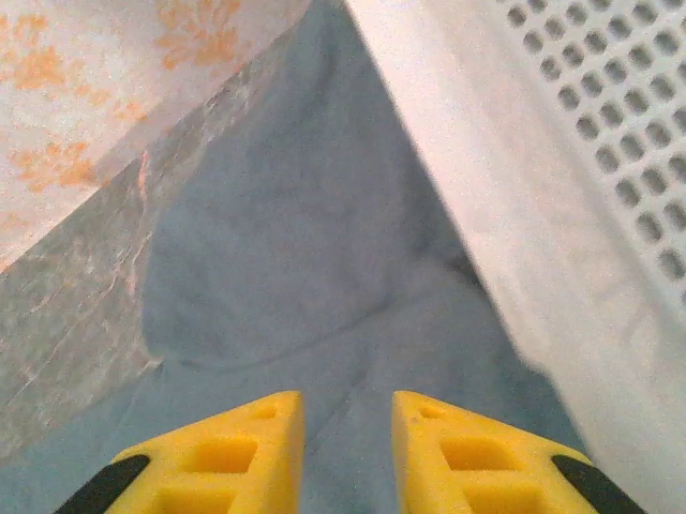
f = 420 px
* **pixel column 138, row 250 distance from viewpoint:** 293 mm
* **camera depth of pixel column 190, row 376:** 262 mm
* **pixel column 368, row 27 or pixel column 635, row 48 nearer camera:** pixel column 368, row 27
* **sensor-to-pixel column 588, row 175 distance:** 170 mm
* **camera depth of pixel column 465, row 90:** 99 mm
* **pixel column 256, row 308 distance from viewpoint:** 244 mm
